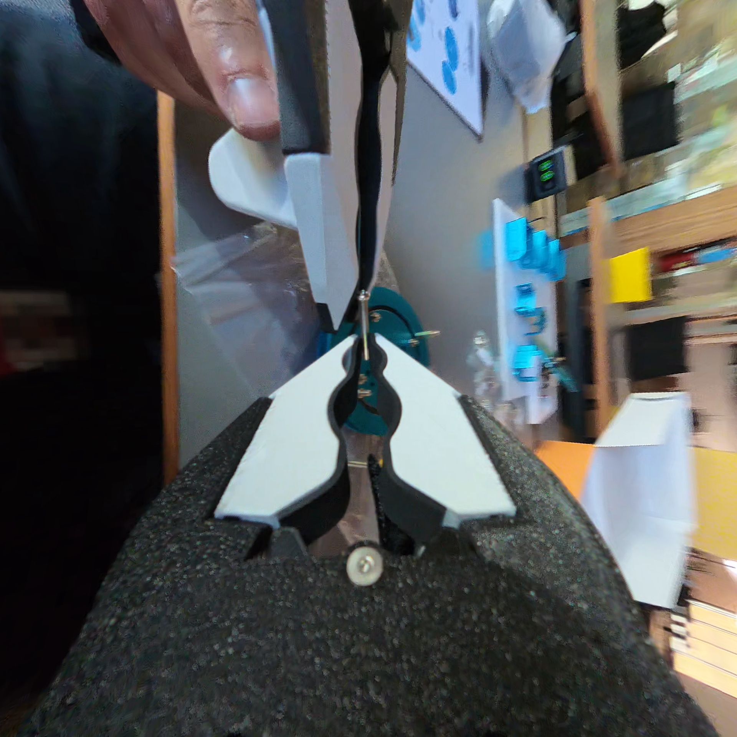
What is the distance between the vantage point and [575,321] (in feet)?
4.079

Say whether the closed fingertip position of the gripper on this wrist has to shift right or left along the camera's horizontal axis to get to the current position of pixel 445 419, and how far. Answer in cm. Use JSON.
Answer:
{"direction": "right", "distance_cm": 2.2}

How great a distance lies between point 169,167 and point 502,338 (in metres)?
0.447

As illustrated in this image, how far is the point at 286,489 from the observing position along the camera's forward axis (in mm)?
68

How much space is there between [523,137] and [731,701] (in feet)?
28.139

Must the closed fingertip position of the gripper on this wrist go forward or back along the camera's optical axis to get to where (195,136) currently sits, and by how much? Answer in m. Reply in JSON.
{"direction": "forward", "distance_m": 0.030}

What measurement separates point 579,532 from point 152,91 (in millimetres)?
384

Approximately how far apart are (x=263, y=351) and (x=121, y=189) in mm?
196

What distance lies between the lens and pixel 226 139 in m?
0.112

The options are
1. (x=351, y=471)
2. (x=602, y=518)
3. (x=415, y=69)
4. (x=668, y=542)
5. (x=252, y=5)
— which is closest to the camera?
(x=252, y=5)

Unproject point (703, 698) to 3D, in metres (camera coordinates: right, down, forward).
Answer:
(5.215, 5.131, 4.809)

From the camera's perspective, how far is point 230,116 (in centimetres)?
10.1

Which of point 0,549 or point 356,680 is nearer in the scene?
point 356,680

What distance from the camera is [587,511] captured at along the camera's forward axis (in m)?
0.593

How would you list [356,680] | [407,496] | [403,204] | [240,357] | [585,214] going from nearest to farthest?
[356,680] < [407,496] < [240,357] < [403,204] < [585,214]

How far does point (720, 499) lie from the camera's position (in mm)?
968

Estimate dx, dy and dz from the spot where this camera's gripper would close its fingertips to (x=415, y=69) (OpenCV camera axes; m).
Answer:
(0.052, -0.314, 0.188)

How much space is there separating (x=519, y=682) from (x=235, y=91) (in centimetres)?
15.2

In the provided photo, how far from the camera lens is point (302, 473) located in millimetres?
72

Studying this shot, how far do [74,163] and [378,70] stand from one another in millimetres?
257

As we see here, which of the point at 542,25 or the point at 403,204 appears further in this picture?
the point at 542,25

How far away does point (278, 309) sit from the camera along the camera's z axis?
21.5cm

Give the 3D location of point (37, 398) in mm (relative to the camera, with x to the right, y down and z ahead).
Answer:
(-238, 21, 222)

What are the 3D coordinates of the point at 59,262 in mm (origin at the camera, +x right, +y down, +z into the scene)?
(-248, -85, 248)

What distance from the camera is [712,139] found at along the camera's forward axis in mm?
2993

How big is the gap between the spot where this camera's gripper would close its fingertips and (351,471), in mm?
144

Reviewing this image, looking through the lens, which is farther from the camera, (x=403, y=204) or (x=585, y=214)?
(x=585, y=214)
